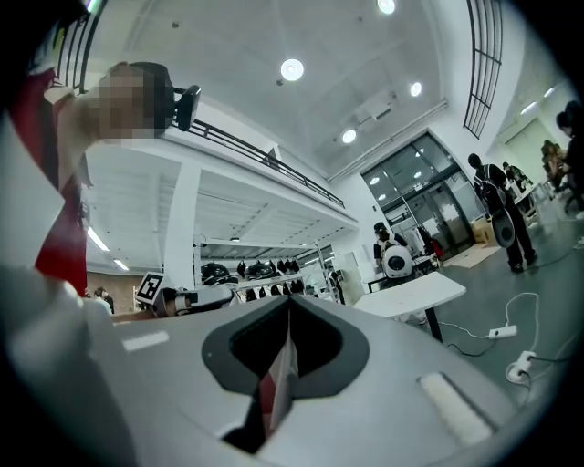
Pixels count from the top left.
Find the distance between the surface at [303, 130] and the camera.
About 173.7 inches
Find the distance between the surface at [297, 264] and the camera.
About 110.2 inches
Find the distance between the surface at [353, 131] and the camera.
About 154.9 inches
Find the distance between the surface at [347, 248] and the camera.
About 214.6 inches
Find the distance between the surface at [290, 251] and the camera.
About 92.4 inches
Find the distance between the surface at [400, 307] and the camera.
About 22.7 inches
